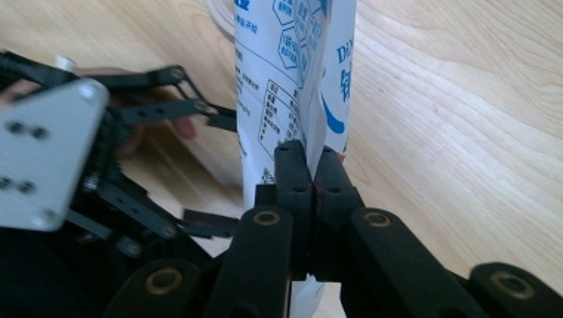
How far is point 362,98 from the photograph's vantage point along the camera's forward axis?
26.5cm

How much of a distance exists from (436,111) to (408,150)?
39 mm

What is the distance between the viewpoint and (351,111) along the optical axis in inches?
10.42

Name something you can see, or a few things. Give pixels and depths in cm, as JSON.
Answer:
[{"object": "pouch", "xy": [288, 68], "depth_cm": 12.9}]

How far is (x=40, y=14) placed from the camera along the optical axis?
27.1 centimetres

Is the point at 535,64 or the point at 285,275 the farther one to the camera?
the point at 535,64

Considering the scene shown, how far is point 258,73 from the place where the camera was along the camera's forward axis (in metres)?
0.138

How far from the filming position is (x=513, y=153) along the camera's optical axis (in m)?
0.262

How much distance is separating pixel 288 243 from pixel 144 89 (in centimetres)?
14.8

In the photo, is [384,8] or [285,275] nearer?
[285,275]

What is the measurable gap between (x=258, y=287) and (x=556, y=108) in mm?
312

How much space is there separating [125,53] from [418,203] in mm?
275

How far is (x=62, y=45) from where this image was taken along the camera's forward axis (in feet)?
0.886

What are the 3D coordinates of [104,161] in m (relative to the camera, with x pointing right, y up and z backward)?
(-0.096, -0.002, -0.172)

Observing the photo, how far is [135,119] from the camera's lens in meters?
0.176

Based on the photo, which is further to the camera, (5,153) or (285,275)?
(5,153)

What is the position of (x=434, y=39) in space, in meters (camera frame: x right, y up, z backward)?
(0.125, 0.098, -0.263)

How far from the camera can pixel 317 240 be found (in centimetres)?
8.5
